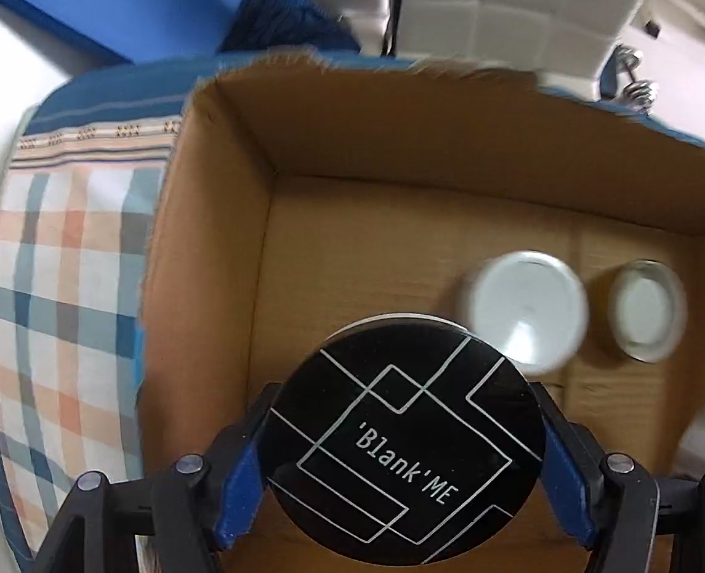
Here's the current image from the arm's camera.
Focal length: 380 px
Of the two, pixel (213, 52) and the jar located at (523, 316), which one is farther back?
pixel (213, 52)
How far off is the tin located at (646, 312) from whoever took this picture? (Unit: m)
0.184 m
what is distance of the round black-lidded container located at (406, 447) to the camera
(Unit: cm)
8.9 cm
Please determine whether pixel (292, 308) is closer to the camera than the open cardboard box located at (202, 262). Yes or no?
no
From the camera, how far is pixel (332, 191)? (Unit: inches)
9.1 in
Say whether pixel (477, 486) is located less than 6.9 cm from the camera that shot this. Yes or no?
no
